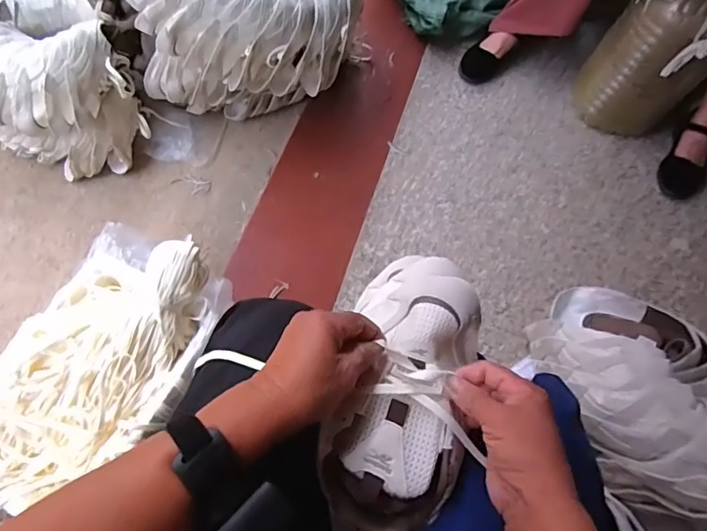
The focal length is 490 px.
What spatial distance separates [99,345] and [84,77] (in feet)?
1.780

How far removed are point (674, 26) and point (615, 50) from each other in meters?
0.127

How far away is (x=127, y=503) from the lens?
0.283 metres

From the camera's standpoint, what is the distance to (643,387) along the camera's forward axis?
72.1cm

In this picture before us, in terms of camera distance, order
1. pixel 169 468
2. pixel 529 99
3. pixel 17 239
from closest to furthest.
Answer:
pixel 169 468, pixel 17 239, pixel 529 99

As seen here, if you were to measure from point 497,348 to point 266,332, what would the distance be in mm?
592

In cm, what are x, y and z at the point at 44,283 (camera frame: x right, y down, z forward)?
(-61.4, 3.5, 92.2)

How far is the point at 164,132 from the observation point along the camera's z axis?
106.6 centimetres

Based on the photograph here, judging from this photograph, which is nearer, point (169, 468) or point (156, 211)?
point (169, 468)

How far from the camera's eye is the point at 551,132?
1.194 metres

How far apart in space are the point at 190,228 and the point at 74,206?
27.9 centimetres

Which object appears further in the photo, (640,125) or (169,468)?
(640,125)

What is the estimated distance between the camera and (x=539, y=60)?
1.288 m

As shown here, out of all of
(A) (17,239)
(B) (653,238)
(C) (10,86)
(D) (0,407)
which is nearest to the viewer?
(D) (0,407)

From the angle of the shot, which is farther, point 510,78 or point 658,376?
point 510,78

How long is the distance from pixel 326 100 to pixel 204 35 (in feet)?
1.144

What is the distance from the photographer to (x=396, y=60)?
1223 millimetres

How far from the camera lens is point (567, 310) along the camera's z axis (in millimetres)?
967

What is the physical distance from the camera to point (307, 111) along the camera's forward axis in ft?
3.617

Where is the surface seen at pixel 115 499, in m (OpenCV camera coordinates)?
(-0.140, 0.136, 0.282)

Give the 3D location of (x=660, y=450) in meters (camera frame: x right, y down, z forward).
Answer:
(0.397, 0.241, 0.713)

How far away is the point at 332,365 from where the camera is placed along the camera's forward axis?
0.367 meters

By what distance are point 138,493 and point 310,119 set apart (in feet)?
3.057
